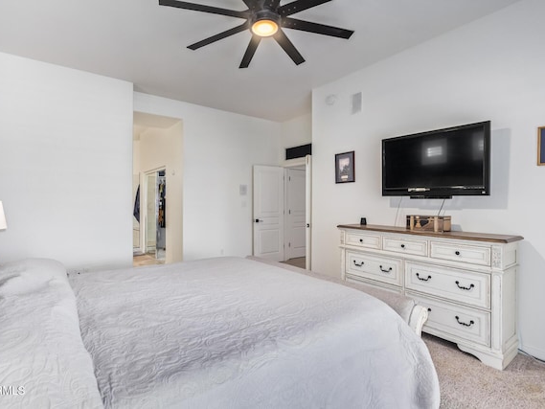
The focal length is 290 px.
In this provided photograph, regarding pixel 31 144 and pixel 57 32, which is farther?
pixel 31 144

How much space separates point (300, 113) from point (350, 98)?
168 centimetres

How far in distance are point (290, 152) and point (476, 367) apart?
4408mm

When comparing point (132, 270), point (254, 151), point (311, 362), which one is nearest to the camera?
point (311, 362)

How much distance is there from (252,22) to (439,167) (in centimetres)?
210

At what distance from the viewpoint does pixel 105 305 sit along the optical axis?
4.80 feet

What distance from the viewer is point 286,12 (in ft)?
6.95

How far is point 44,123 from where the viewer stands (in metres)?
3.40

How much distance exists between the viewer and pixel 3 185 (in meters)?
3.17

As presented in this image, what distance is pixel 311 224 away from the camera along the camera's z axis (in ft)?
14.5

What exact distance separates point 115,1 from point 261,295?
102 inches

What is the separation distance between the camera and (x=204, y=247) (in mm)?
4968

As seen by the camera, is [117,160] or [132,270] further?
[117,160]

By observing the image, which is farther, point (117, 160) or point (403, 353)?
point (117, 160)

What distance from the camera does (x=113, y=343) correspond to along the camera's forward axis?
3.46 feet

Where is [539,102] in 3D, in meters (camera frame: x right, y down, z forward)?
(2.15, -0.82, 2.42)

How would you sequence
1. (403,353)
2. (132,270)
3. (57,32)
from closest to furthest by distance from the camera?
1. (403,353)
2. (132,270)
3. (57,32)

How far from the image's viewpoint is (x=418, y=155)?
298cm

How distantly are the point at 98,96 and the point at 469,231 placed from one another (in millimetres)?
4541

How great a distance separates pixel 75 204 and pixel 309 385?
3.69m

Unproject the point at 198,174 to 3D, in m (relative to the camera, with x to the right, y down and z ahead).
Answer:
(-1.26, -0.51, 4.93)

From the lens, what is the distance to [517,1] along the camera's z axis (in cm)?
249

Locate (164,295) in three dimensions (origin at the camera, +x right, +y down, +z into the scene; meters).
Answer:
(-0.61, 0.51, 1.62)
